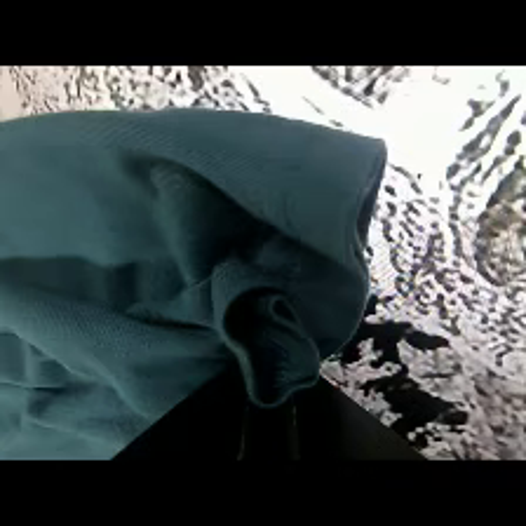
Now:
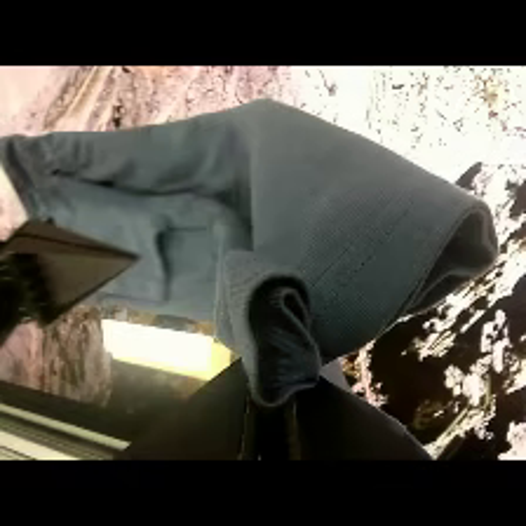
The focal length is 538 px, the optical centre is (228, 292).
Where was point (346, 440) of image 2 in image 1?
on the gripper
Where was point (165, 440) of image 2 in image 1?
on the gripper
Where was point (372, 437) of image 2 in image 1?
on the gripper
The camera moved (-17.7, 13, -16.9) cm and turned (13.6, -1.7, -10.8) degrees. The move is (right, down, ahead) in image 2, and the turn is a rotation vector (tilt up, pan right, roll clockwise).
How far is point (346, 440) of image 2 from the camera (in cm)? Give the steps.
Match in image 1: it moves with the camera, so can't triangulate
Estimated depth ≈ 10.9 cm
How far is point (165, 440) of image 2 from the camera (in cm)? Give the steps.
Match in image 1: it moves with the camera, so can't triangulate
Estimated depth ≈ 10.9 cm
